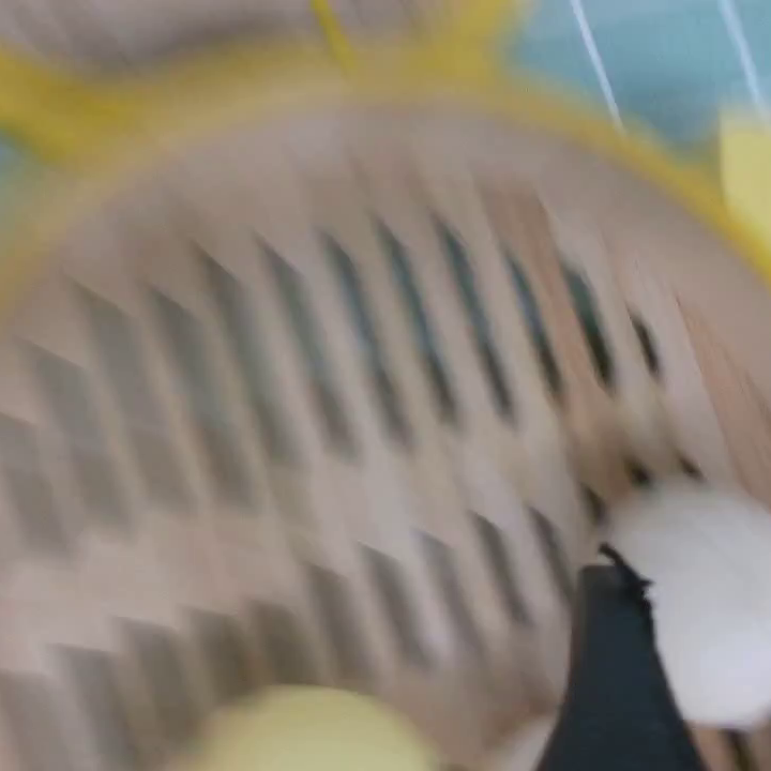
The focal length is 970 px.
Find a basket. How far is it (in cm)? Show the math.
Location: (383, 317)
Opposite edges: (395, 61), (395, 705)
Apparent size = 705 - 61 = 644 px
Real size: about 14.3 cm
Depth = focal length * real size / apparent size = 970 * 14.3 / 644 = 21.5 cm
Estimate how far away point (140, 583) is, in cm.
21.1
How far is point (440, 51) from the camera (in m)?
0.253
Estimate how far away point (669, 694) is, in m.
0.089
